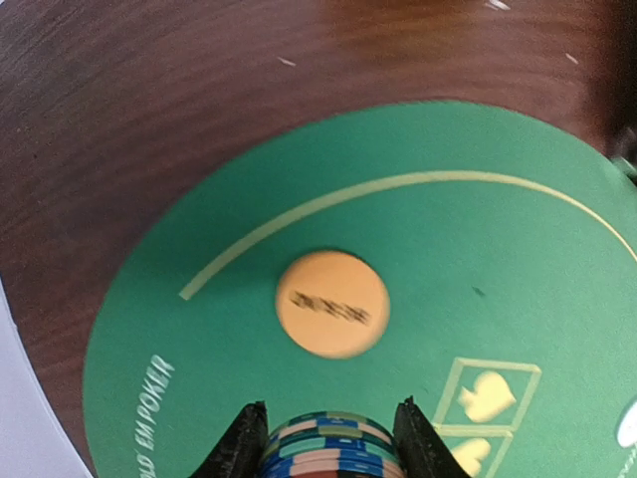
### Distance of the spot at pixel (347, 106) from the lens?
Approximately 0.147 m.

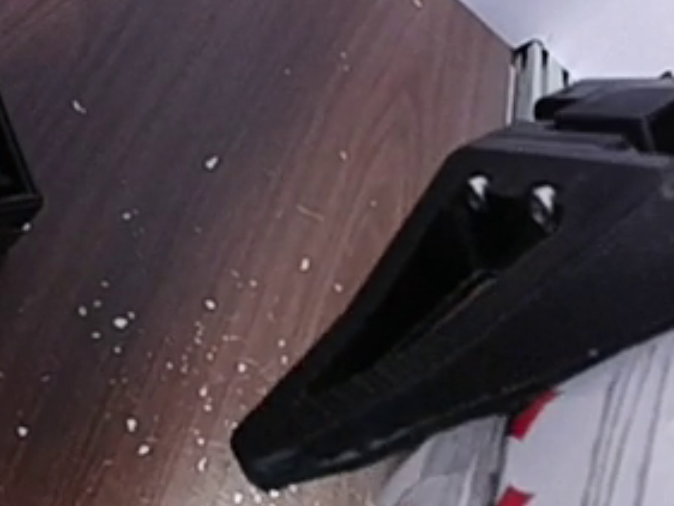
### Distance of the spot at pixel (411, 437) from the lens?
Approximately 0.111 m.

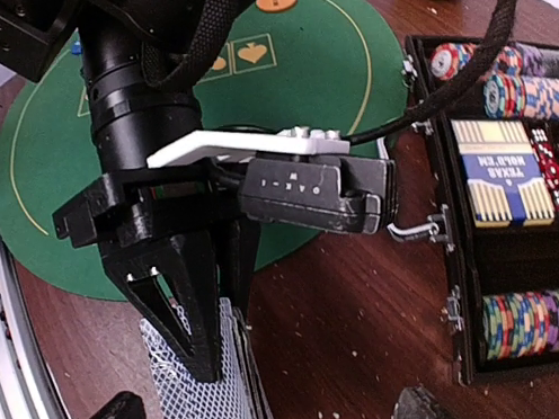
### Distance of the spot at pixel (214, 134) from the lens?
Approximately 0.136 m.

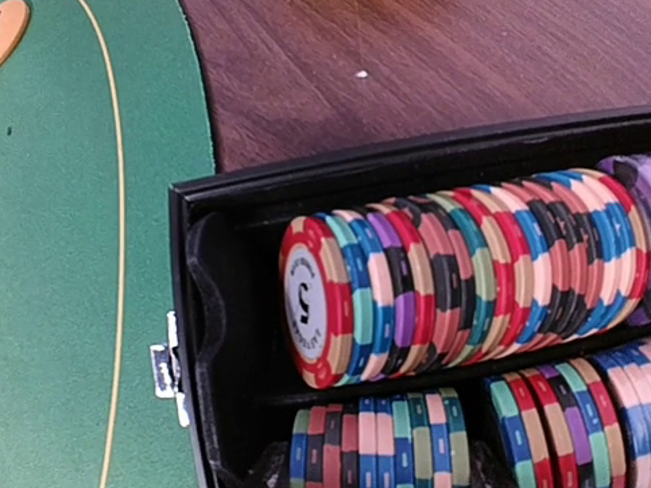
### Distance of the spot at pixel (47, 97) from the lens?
Approximately 0.165 m.

